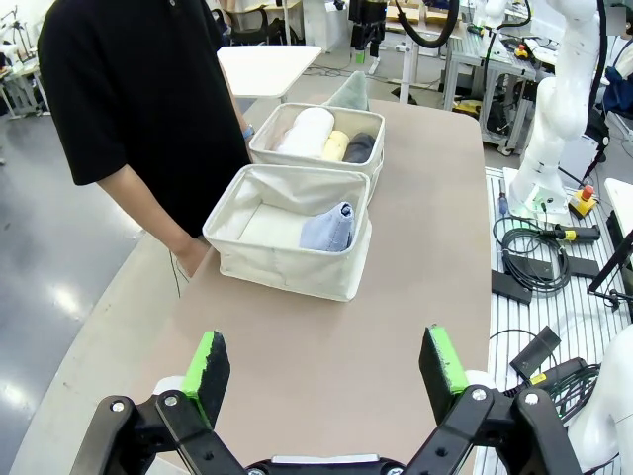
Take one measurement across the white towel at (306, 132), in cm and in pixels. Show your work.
Actual span ≈ 9.0 cm
Endpoints: (292, 126), (327, 141)
Apparent span = √((327 − 292)² + (141 − 126)²) = 38 px
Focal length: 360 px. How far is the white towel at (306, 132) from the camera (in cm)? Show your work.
Depth = focal length × actual span / apparent span = 360 × 9.0 / 38 = 85.3 cm
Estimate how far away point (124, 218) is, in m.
2.179
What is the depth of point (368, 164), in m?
0.719
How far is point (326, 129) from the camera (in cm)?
84.6
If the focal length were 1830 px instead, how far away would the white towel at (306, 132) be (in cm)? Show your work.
Depth = focal length × actual span / apparent span = 1830 × 9.0 / 38 = 433.4 cm
